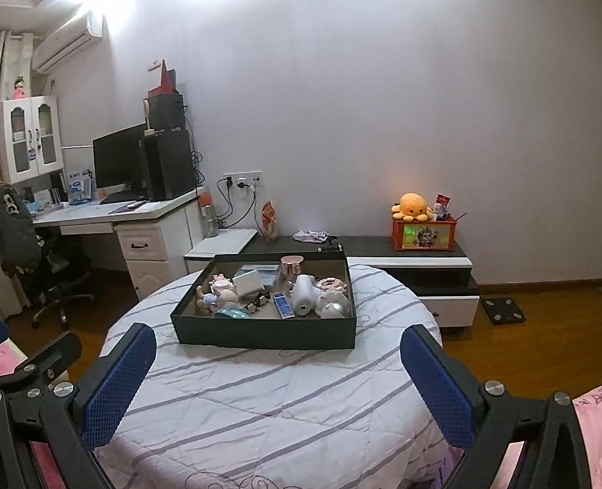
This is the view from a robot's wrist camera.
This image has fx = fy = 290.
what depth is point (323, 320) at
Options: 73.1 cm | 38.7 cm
38.7 cm
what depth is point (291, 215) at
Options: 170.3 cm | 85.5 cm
170.3 cm
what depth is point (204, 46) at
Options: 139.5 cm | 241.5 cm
139.5 cm
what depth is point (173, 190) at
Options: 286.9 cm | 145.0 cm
145.0 cm
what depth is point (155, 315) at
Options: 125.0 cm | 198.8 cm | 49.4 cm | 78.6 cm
49.4 cm
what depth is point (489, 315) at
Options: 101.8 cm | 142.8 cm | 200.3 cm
142.8 cm
